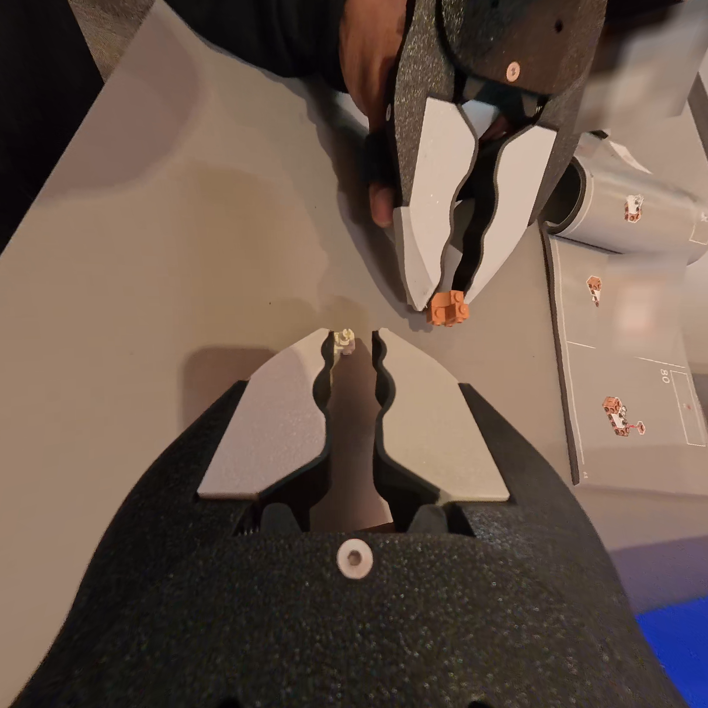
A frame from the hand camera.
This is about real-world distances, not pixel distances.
Q: What distance is there between the spot at (474, 18) and the spot at (570, 343)? A rough figure will do. Reply in plain English.
A: From the spot at (474, 18) to the spot at (570, 343) it is 19 cm.
Q: Camera-to-spot at (252, 41) range? A rough figure will do. Reply in plain English.
A: Along the camera's viewing axis, the spot at (252, 41) is 20 cm out.
Q: Depth estimate for the spot at (570, 343), please. A rough figure will do. Reply in plain English.
A: The scene depth at the spot at (570, 343) is 21 cm.
Q: Would the spot at (474, 18) be farther from the viewpoint than the spot at (647, 424)?
A: no
